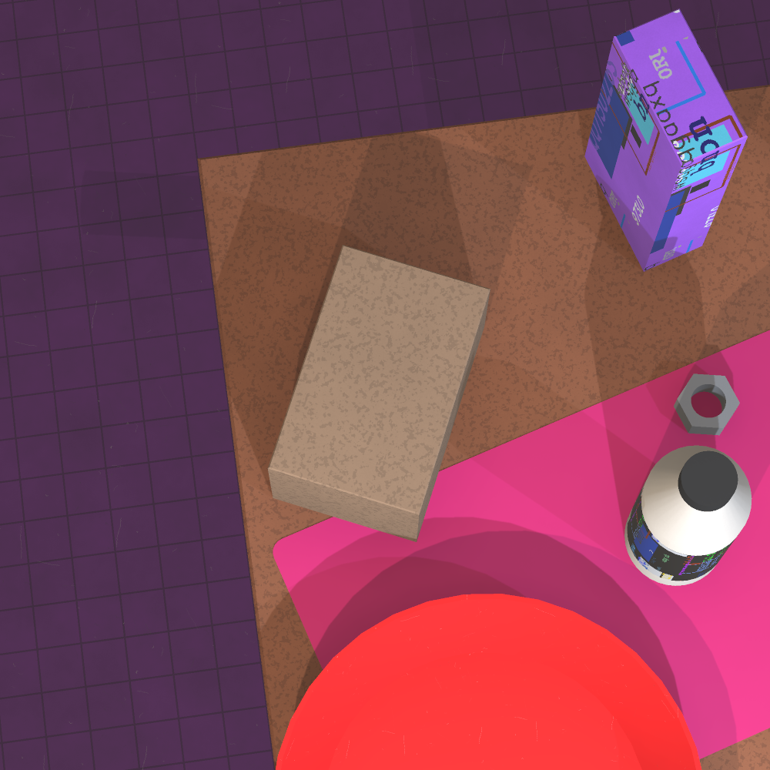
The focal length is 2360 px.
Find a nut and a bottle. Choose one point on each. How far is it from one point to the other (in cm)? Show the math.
Nut: at (714, 388), depth ≈ 139.6 cm
Bottle: at (687, 515), depth ≈ 126.0 cm
Gap across the image ≈ 7.6 cm
Depth gap = 139.6 − 126.0 = 13.6 cm
Total distance = √(gap across the image² + depth gap²) = √(7.6² + 13.6²) = 15.6 cm
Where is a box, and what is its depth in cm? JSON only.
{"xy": [663, 139], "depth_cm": 126.7}
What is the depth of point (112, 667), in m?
2.136
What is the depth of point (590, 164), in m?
1.441
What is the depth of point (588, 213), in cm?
143.8
